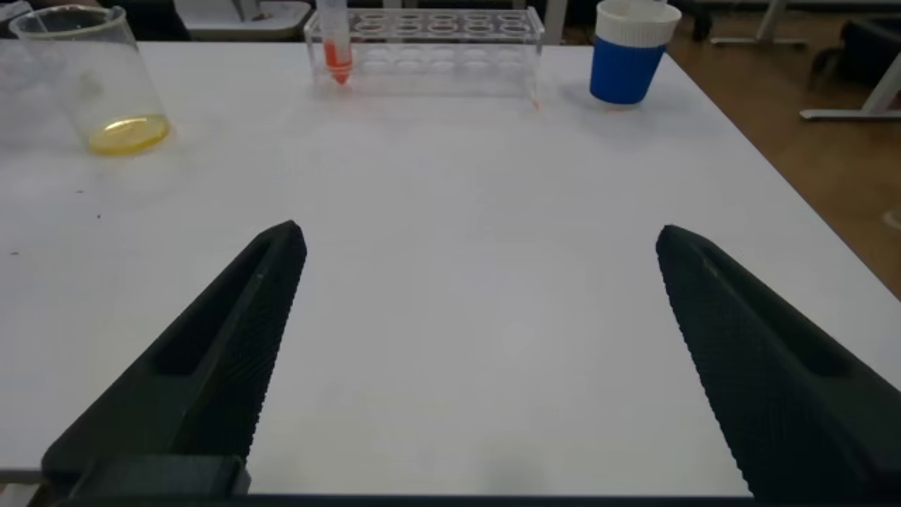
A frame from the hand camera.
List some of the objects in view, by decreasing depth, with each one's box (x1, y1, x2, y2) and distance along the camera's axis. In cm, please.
1. clear test tube rack: [304, 7, 543, 104], 48.3 cm
2. plastic centrifuge tube: [317, 0, 352, 84], 45.1 cm
3. blue paper cup: [590, 0, 681, 106], 42.4 cm
4. clear plastic cup: [10, 6, 170, 155], 35.4 cm

